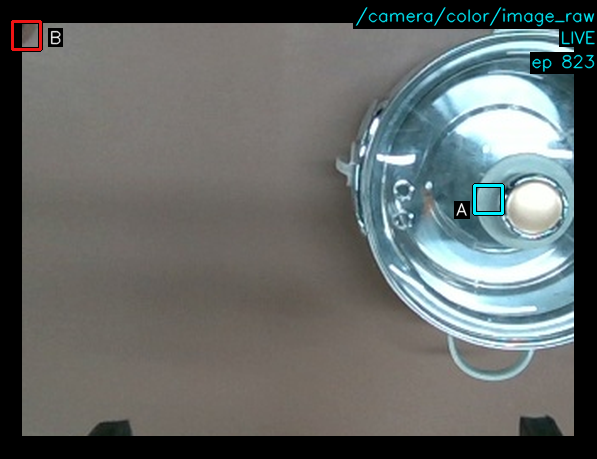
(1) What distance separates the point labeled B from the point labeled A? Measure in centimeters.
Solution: around 47.0 centimetres
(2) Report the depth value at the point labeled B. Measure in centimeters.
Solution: around 64.4 centimetres
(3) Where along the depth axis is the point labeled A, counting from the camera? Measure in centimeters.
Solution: around 44.3 centimetres
